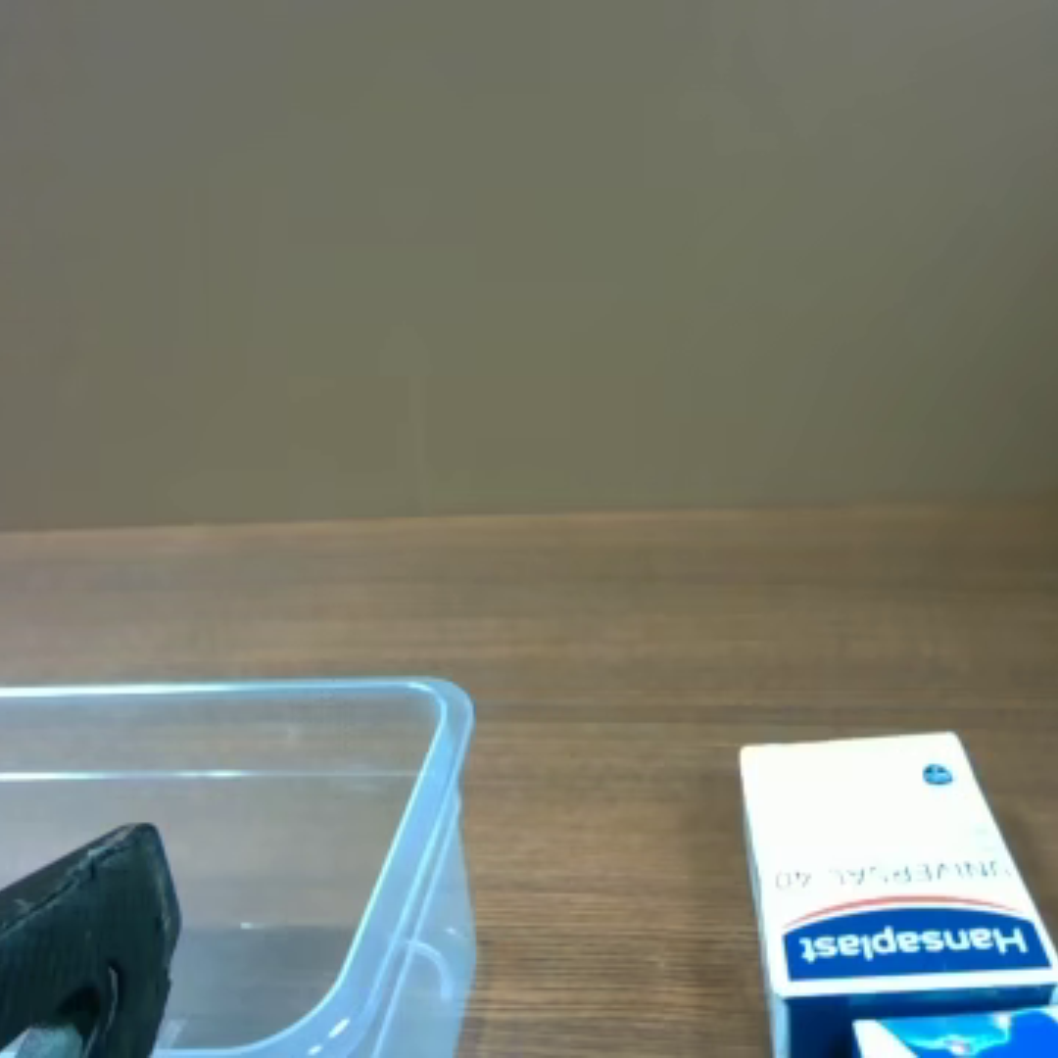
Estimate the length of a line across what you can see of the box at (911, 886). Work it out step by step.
Actual span: about 8.0 cm
Edges: (758, 905), (1017, 873)
Span in the image = sqrt((1017 - 758)^2 + (905 - 873)^2) = 261 px
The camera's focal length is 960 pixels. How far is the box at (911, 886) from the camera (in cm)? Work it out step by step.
Distance = focal length * actual span / span in the image = 960 * 8.0 / 261 = 29.4 cm
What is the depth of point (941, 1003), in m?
0.258
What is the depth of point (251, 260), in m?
0.578
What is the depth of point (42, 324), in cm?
60.4
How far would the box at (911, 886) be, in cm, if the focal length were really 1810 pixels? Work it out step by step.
Distance = focal length * actual span / span in the image = 1810 * 8.0 / 261 = 55.5 cm
